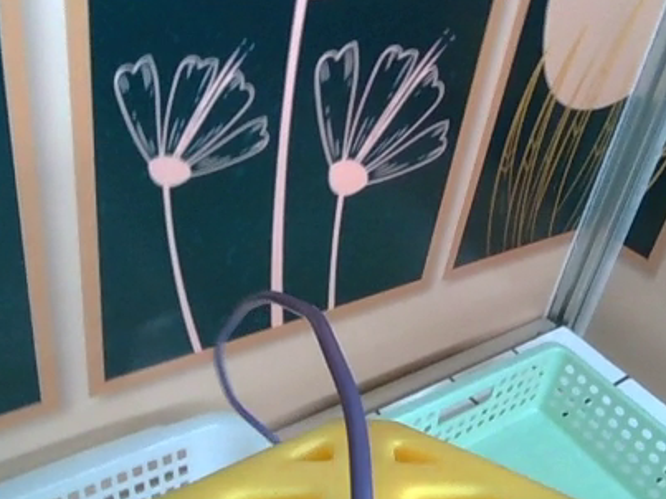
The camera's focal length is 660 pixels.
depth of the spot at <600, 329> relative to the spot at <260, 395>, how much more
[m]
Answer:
Looks like 0.237 meters.
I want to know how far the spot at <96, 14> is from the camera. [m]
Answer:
It's 0.341 meters away.
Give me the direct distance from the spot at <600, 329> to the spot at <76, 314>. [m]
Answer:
It's about 0.646 meters.
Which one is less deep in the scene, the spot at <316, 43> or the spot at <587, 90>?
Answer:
Going with the spot at <316, 43>.
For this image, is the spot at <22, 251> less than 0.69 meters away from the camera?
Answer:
Yes
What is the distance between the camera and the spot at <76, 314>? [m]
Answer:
Looks like 0.437 meters.
